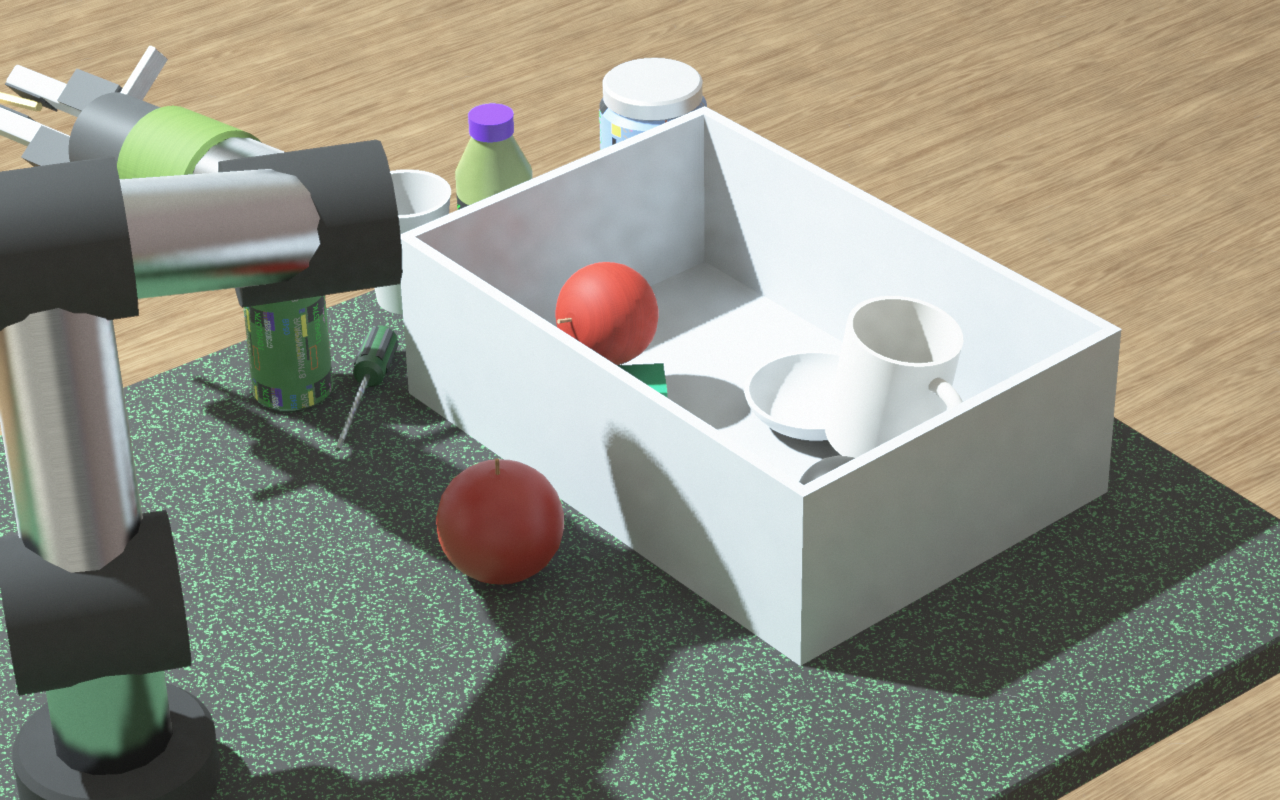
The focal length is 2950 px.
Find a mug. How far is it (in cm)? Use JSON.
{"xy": [892, 372], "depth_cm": 177.9}
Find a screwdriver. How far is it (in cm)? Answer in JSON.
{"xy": [371, 367], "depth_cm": 193.9}
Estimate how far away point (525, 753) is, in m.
1.643
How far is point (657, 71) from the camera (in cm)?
205.3
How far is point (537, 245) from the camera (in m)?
1.956
